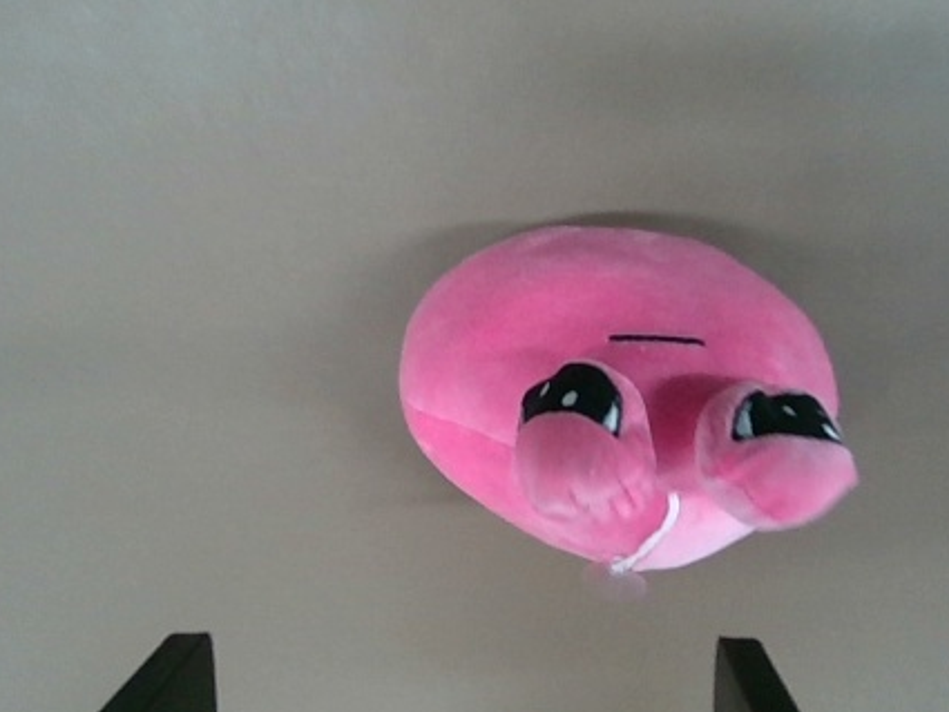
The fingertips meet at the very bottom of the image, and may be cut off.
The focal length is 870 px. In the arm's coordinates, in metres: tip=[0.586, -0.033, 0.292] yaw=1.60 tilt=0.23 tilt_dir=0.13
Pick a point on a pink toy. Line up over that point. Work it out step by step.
Pink toy: at (617, 400)
Where the gripper would land: (479, 379)
Offset right in the image ≈ 0.045 m
Offset up in the image ≈ 0.010 m, after correcting for the viewing angle (in raw pixels, the point is below the landing spot)
Image right, in the arm's axes = (cos(yaw), sin(yaw)) = (cos(1.60), sin(1.60)) = (-0.029, 1.000)
Image up, in the arm's axes = (-sin(yaw), cos(yaw)) = (-1.000, -0.029)
Move = offset right × image right + offset up × image up = 0.045 × (-0.029, 1.000) + 0.010 × (-1.000, -0.029) = (-0.011, 0.045) m
Goal = tip + move = (0.586, -0.033) + (-0.011, 0.045) = (0.575, 0.012) m
Length of the move = √((-0.011)² + 0.045²) = 0.046 m
Lined up before the move (within 0.02 m)? 0.046 ≥ 0.02, so no
